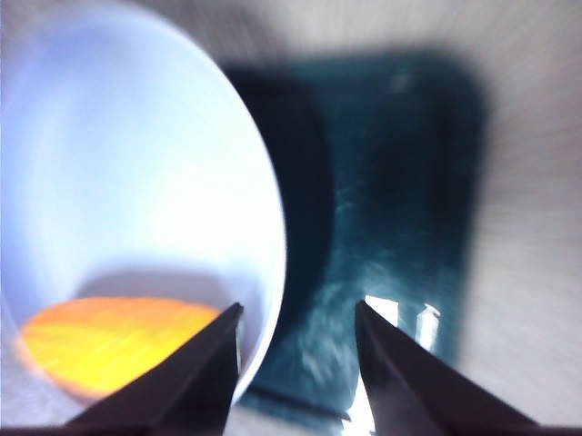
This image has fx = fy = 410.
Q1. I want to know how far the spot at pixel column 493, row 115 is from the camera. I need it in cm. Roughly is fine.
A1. 15

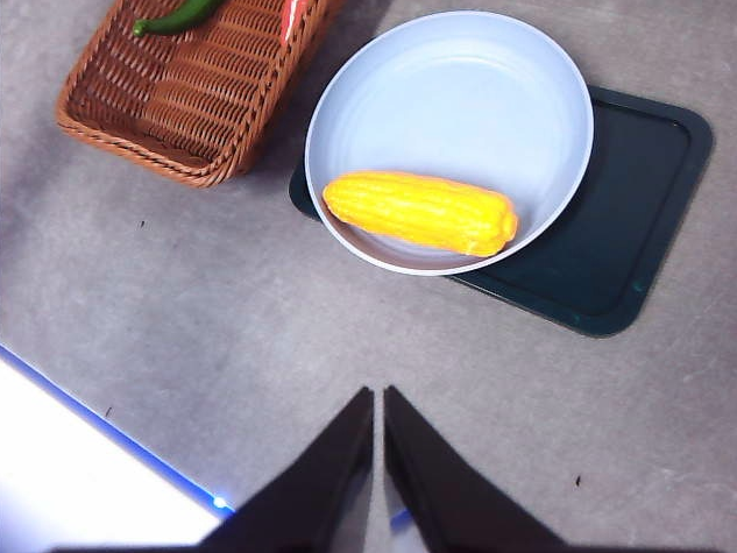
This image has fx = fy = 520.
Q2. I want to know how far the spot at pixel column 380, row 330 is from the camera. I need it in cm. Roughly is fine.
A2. 37

